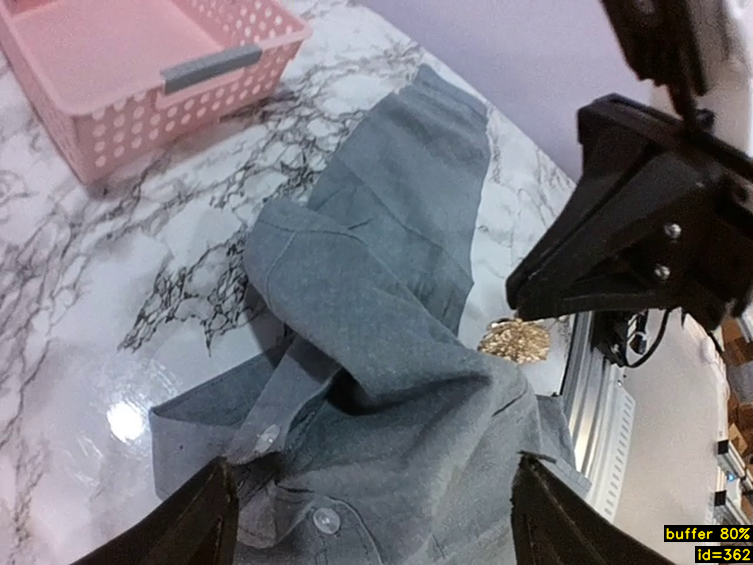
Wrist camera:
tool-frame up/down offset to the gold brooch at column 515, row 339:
0.6 centimetres up
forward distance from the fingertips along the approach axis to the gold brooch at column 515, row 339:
5.6 centimetres
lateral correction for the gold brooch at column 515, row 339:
5.2 centimetres to the right
